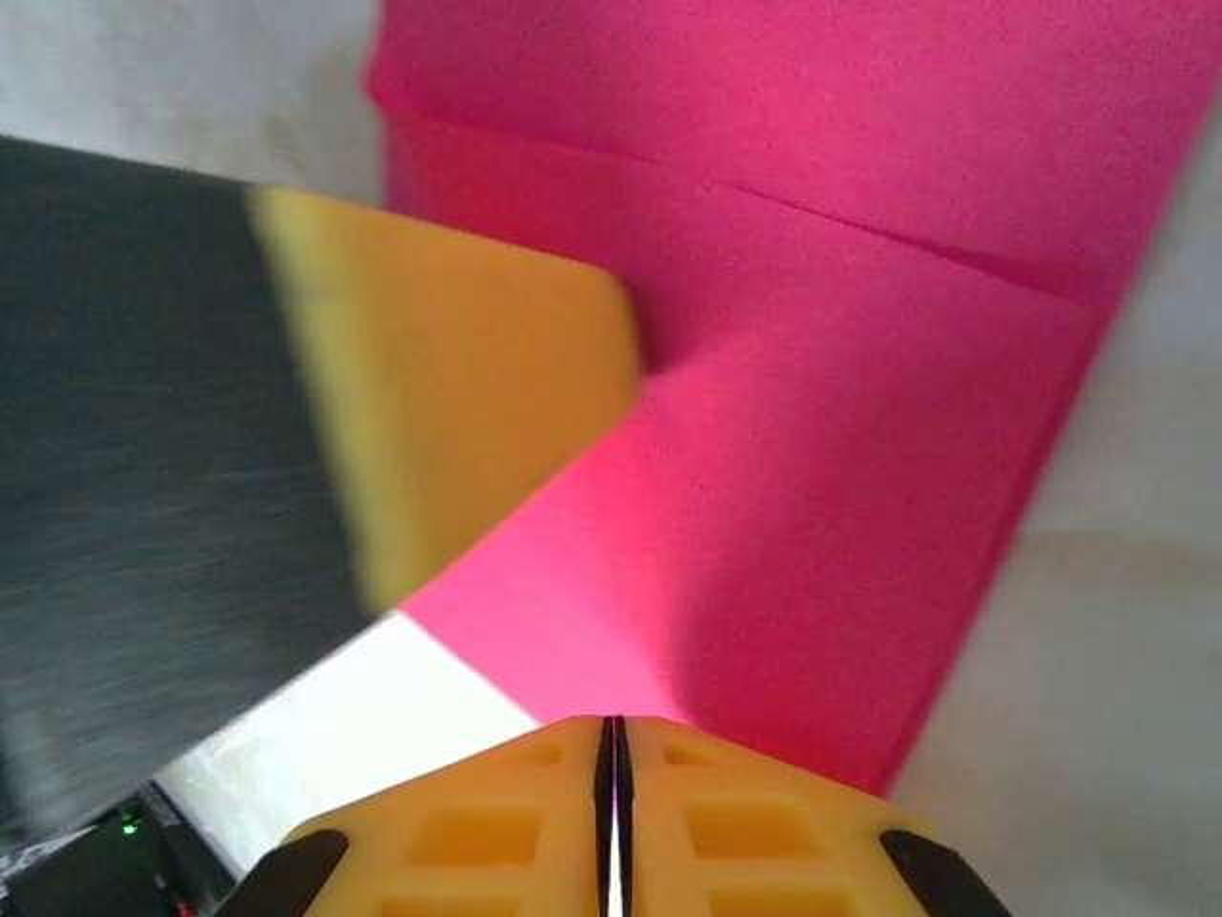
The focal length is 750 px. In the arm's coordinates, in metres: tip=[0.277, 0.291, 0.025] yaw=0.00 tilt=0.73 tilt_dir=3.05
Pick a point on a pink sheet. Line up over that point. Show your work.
Pink sheet: at (871, 214)
Spot straight below the gripper: (683, 695)
Offset right in the picture ≈ 0.019 m
Offset up in the picture ≈ 0.063 m
Picture right, in the arm's axes = (cos(yaw), sin(yaw)) = (cos(0.00), sin(0.00)) = (1.000, 0.000)
Picture up, in the arm's axes = (-sin(yaw), cos(yaw)) = (0.000, 1.000)
Move = offset right * picture right + offset up * picture up = 0.019 * (1.000, 0.000) + 0.063 * (0.000, 1.000) = (0.019, 0.063) m
New position = tip + move = (0.277, 0.291) + (0.019, 0.063) = (0.296, 0.354) m
Distance to move = sqrt(0.019^2 + 0.063^2) = 0.066 m
Lined up already (within 0.02 m)? 0.066 >= 0.02, so no
